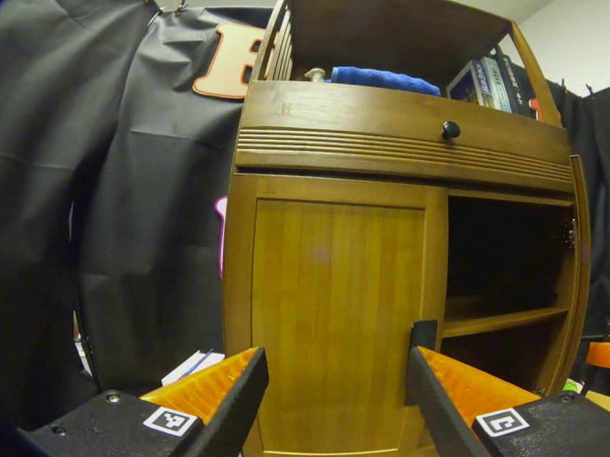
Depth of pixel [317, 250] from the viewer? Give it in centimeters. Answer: 32.3 centimeters
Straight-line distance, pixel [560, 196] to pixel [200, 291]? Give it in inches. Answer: 30.7 inches
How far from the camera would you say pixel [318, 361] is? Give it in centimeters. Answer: 31.3 centimeters
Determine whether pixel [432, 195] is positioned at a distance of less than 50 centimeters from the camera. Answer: yes
